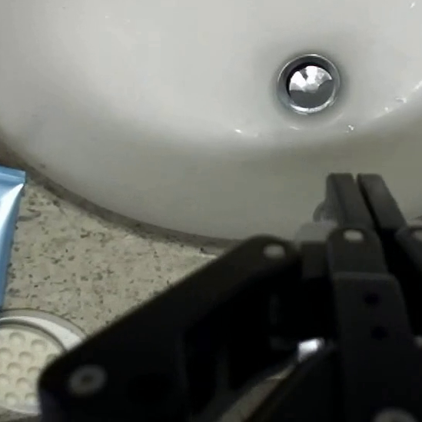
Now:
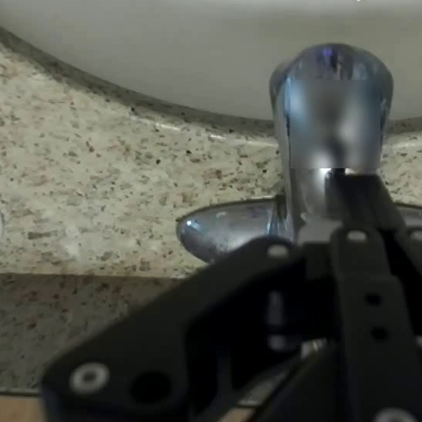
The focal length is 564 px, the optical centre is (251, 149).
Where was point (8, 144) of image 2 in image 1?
[104, 293]
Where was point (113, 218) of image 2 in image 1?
hidden
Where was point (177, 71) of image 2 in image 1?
[229, 213]
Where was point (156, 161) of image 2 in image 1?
hidden
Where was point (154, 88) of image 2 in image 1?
[213, 230]
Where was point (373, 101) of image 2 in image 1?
hidden
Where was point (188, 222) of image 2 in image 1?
hidden
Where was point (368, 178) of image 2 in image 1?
on the gripper
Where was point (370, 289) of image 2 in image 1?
on the gripper
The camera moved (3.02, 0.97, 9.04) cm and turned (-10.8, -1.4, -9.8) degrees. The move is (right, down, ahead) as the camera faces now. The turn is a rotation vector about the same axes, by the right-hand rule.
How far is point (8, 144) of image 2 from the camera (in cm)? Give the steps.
Same point in image 1: (104, 293)
Lens distortion: small
With the camera's turn undone = (104, 293) rotated by (10.8, 1.4, 9.8) degrees = (109, 159)
Parallax in x = 109 − 8 = 101 px
Pixels from centre = 109 − 251 = -142 px
Depth = (focal length × move right − pixels from centre × move ahead) / parallax = (564 × 3.02 − (-142) × 9.04) / 101 = (1703.28 − (-1283.68)) / 101 = 2986.96 / 101 = 29.6 cm
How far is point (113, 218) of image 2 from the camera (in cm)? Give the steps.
Same point in image 1: hidden, so can't triangulate
Estimated depth ≈ 32.2 cm
